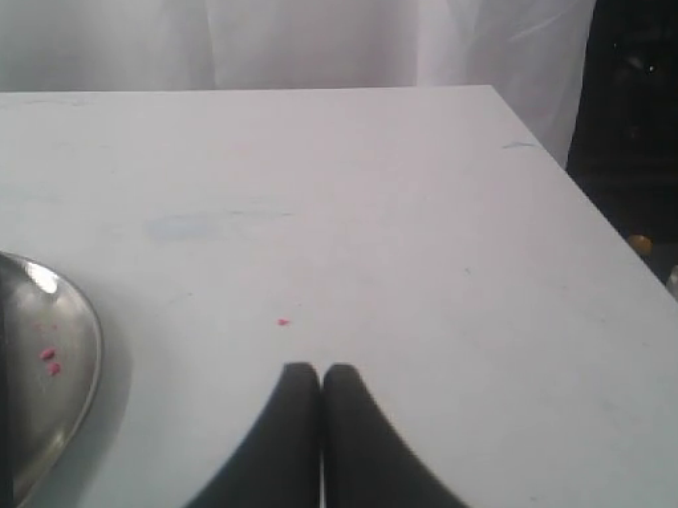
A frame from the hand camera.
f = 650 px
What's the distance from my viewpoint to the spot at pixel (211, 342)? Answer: Its depth is about 39.5 centimeters.
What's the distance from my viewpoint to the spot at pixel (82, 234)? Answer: Its depth is about 48.7 centimeters.
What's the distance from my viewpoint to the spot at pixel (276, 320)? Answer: Its depth is about 41.5 centimeters.
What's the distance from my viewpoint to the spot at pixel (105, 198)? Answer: Its depth is about 53.3 centimeters.
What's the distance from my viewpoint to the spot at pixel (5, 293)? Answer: Its depth is about 41.0 centimeters.
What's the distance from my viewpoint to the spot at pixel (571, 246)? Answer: Its depth is about 49.7 centimeters.
